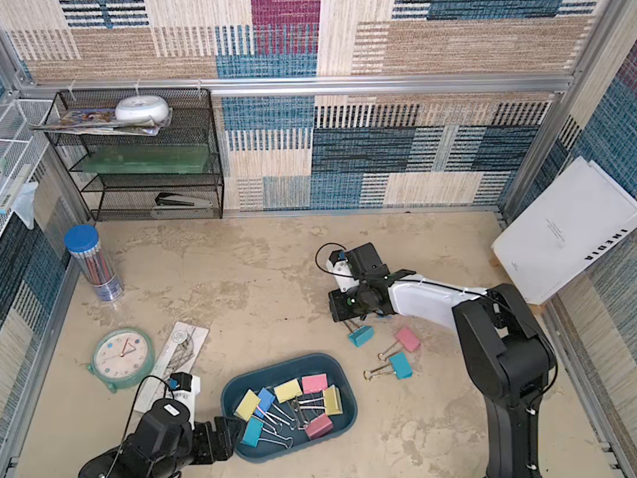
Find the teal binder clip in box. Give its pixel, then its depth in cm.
(254, 426), 84.6 cm
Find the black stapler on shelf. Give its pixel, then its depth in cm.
(163, 198), 111.9 cm
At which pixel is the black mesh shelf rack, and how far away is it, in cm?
(132, 152), 109.7 cm
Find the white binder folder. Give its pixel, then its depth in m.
(563, 230), 0.903 m
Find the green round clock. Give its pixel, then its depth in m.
(124, 356), 0.936 m
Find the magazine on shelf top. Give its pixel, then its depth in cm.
(146, 118), 80.7 cm
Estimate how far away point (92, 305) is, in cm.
104.3
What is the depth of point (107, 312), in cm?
103.8
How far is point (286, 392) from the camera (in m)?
0.890
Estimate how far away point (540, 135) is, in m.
1.059
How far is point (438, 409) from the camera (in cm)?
88.6
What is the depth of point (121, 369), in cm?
91.3
